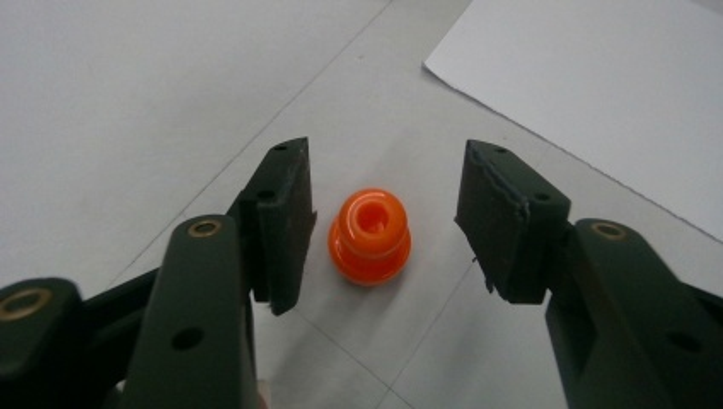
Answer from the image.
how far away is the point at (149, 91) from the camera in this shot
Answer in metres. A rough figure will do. 0.14
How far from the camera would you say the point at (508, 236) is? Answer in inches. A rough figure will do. 3
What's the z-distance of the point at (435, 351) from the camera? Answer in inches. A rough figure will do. 5
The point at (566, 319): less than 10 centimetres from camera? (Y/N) Y
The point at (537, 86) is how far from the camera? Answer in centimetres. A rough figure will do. 15
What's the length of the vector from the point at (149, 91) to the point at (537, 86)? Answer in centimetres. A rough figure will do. 16
